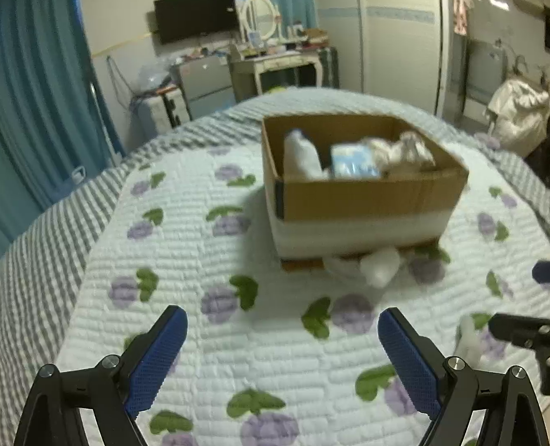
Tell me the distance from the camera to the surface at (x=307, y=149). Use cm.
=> Approximately 28.2 centimetres
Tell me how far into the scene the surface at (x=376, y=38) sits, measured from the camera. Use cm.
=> Approximately 180.9 centimetres
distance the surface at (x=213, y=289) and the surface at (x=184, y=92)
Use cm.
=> Approximately 173.0 centimetres
